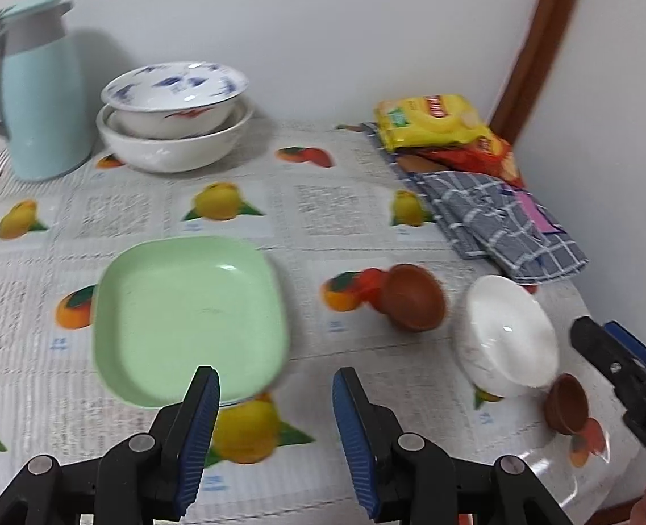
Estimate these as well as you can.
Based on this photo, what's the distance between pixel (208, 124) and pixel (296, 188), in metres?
0.130m.
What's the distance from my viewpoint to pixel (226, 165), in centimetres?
42.5cm.
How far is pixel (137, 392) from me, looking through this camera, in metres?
0.211m.
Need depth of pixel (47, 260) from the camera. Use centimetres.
26.6cm.
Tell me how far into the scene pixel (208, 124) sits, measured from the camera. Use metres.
0.361m.
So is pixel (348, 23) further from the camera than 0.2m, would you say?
Yes.
